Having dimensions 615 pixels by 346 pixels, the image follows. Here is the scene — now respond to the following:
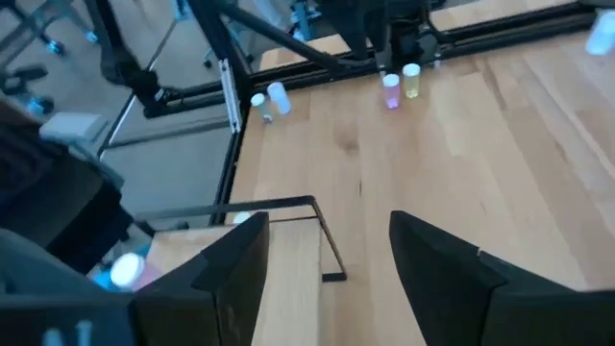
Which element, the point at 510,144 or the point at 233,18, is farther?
the point at 233,18

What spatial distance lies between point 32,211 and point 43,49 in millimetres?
3838

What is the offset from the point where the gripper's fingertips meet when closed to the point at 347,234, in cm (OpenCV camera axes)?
(5.0, 7.8, 34.4)

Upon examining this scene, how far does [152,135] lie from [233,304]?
2.436 metres

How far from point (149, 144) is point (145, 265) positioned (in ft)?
7.094

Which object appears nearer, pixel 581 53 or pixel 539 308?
pixel 539 308

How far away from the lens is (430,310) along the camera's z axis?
0.085 meters

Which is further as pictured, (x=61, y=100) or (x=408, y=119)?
(x=61, y=100)

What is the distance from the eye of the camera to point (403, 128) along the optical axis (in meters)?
0.547

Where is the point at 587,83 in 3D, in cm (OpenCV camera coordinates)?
(45.7, -14.0, 49.4)

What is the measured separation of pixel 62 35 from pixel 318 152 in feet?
17.339

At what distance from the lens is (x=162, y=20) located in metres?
3.411

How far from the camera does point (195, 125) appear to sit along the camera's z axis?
2153mm

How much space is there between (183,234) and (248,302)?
0.303 meters

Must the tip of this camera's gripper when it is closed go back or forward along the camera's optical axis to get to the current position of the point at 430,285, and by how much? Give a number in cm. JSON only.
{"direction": "back", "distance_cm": 2.6}

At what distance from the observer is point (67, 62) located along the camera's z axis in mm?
3560

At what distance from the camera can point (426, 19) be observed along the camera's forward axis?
0.588 meters

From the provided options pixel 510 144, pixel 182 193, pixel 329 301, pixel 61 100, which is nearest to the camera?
pixel 329 301

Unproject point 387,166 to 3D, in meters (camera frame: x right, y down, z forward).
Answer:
(0.134, -0.005, 0.506)

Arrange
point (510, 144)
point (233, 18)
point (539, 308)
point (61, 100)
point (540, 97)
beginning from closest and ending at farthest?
1. point (539, 308)
2. point (510, 144)
3. point (540, 97)
4. point (233, 18)
5. point (61, 100)

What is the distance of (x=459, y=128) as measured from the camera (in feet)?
1.681

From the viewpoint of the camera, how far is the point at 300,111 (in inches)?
25.83

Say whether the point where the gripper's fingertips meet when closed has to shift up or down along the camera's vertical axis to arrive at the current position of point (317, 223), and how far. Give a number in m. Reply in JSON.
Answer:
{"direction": "down", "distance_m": 0.036}

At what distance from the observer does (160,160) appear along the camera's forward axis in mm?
2029

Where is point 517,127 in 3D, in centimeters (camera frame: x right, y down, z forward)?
(33.4, -6.7, 48.1)

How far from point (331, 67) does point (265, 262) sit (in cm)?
62.0

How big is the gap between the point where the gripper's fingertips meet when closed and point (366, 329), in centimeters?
31.9
